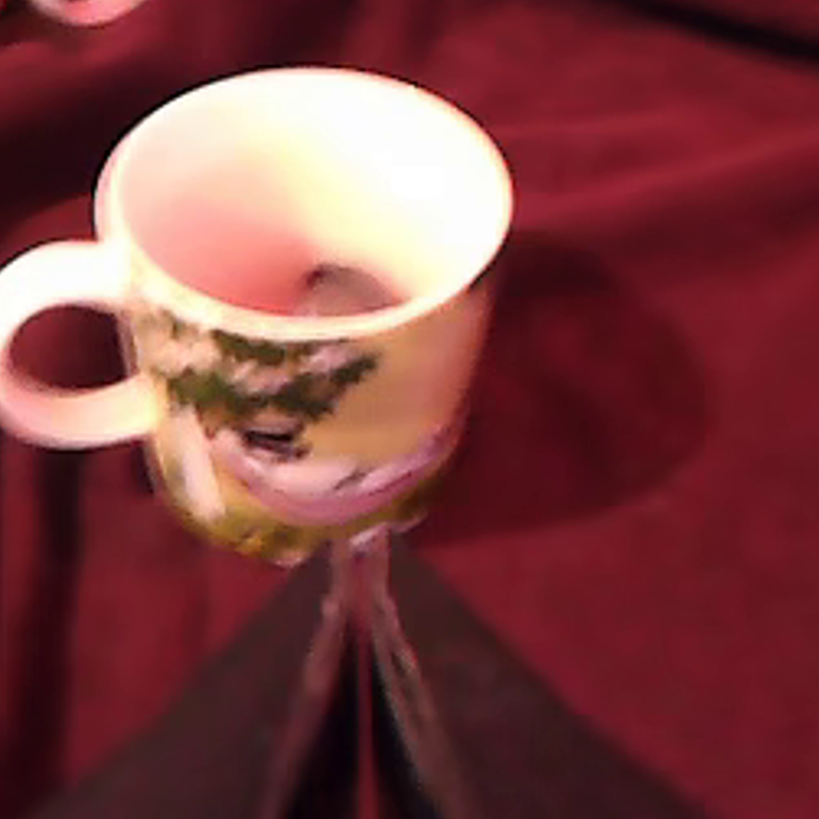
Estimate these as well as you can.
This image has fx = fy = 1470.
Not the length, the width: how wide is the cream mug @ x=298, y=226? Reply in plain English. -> 8.6 centimetres, roughly.
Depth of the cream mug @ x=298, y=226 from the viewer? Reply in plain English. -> Roughly 35.0 centimetres.
